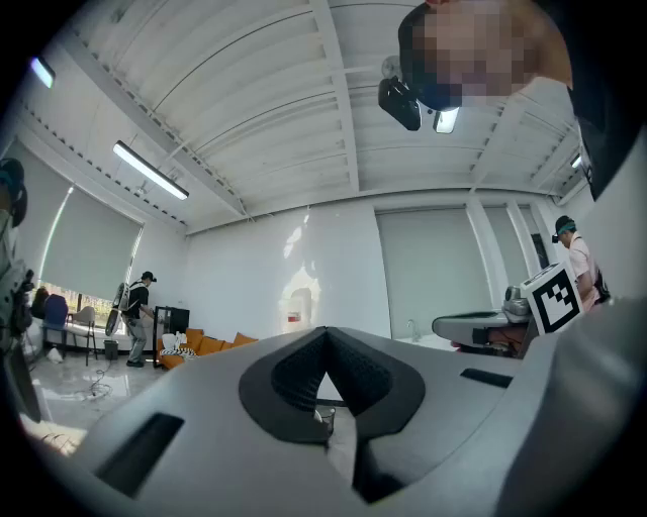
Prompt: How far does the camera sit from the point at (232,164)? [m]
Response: 1.71 m

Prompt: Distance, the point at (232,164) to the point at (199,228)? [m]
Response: 2.08 m

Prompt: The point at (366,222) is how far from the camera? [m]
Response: 2.12 m

